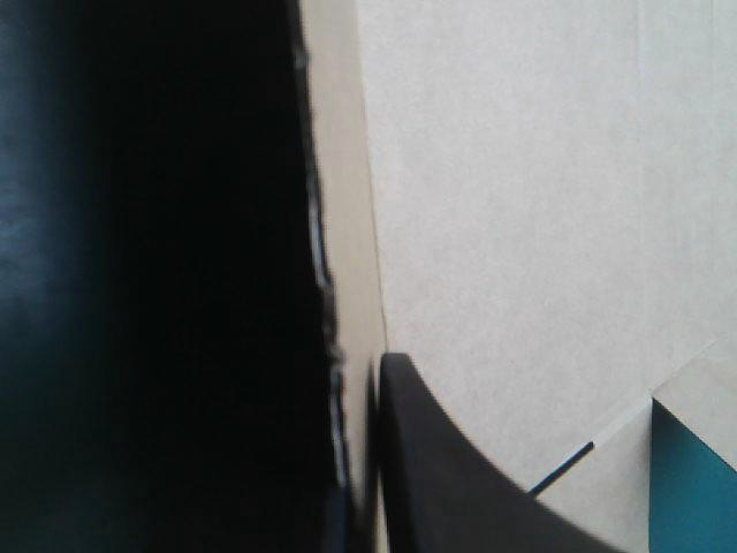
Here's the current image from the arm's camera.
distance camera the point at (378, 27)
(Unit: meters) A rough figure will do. 0.18 m.
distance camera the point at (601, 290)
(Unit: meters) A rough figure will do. 0.28 m.
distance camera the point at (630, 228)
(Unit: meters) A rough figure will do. 0.29 m.
